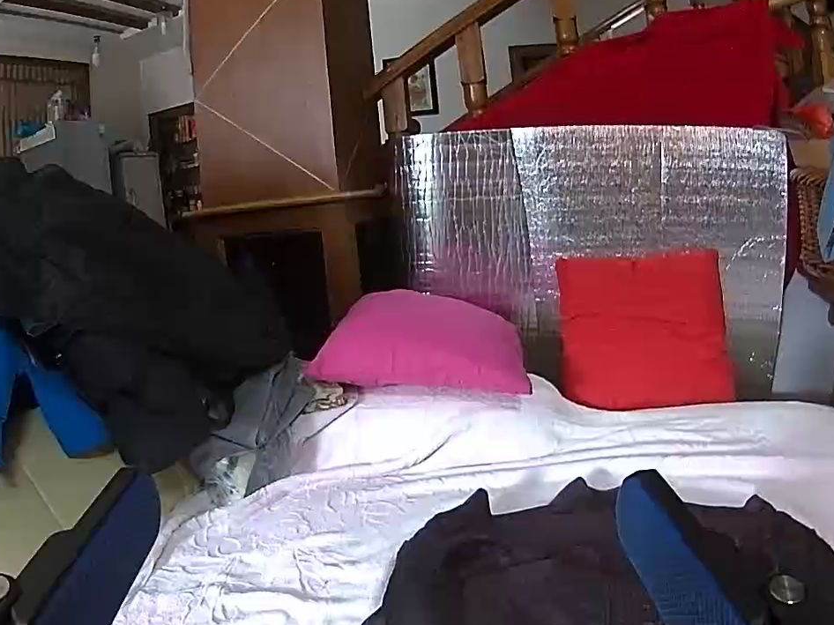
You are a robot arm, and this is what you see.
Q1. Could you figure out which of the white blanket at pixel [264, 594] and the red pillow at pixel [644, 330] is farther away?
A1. red pillow

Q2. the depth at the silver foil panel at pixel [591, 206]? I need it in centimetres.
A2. 117.6

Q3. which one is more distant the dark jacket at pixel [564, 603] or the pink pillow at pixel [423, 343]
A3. pink pillow

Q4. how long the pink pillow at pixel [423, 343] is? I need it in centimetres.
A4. 33.9

